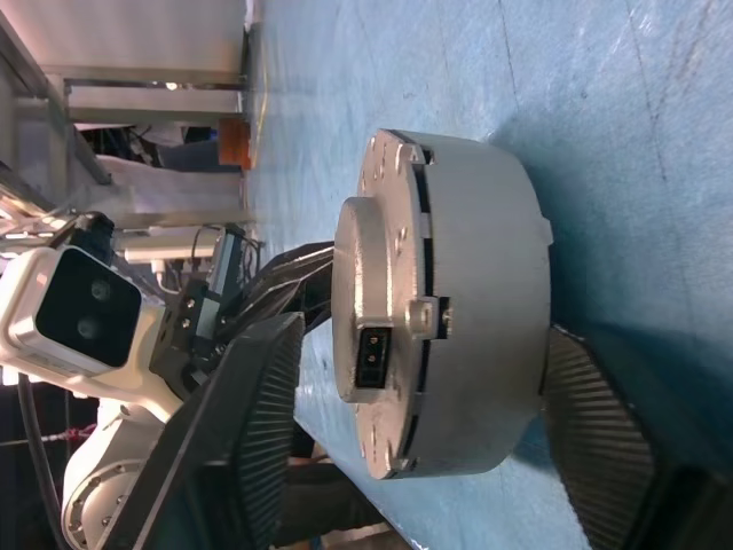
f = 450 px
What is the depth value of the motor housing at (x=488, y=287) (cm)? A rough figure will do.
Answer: Approximately 9 cm.
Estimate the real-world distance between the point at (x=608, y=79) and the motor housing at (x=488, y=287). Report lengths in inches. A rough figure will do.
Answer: Around 2 in.
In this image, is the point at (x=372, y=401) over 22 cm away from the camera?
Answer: No.
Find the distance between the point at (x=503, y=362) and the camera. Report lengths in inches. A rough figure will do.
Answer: About 3 in from the camera.
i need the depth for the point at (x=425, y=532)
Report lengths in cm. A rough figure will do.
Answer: It's roughly 19 cm from the lens.
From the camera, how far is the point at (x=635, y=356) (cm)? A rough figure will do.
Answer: Close to 7 cm.
